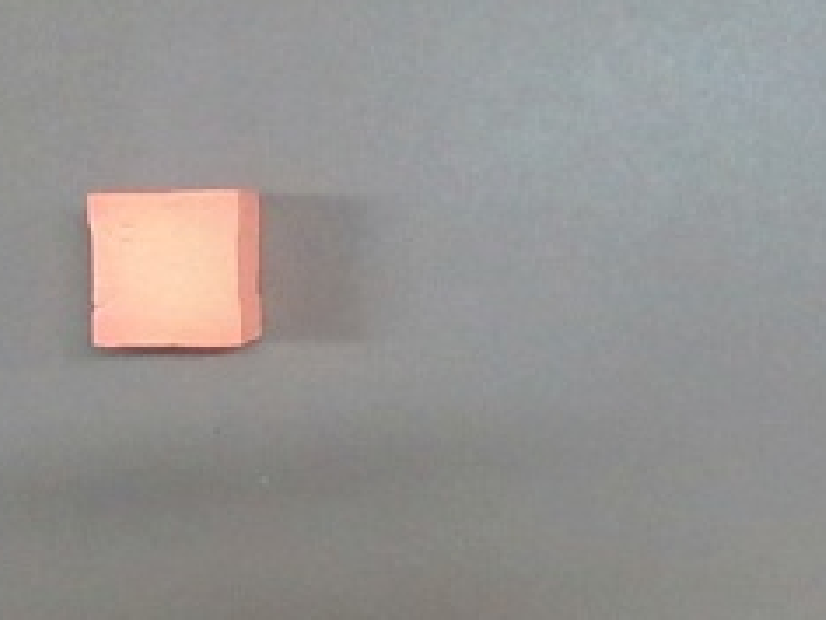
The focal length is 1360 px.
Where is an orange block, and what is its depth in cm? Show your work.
Pixel: (176, 253)
Endpoints: (92, 269), (257, 269)
Apparent size = 257 − 92 = 165 px
Physical size ≈ 6.5 cm
Depth = focal length × physical size ÷ apparent size = 1360 × 6.5 ÷ 165 = 53.6 cm
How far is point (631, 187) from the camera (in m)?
0.581
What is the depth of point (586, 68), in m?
0.573
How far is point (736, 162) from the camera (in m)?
0.578
